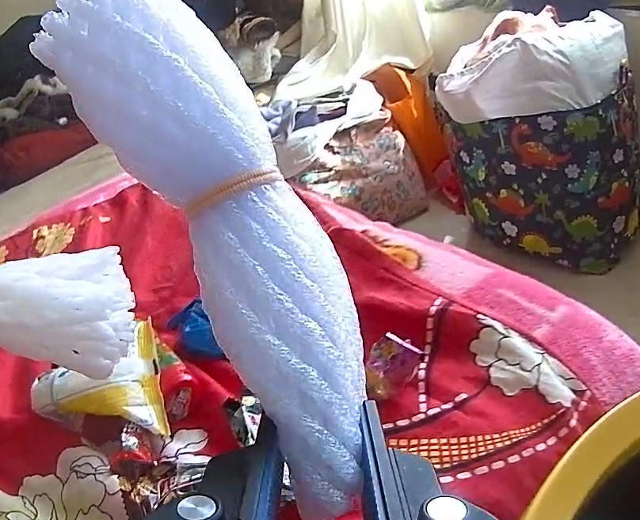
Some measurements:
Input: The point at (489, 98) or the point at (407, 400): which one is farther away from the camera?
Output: The point at (489, 98)
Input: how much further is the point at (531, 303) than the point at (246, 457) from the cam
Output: 9.1 inches
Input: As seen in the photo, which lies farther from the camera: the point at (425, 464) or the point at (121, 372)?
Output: The point at (121, 372)
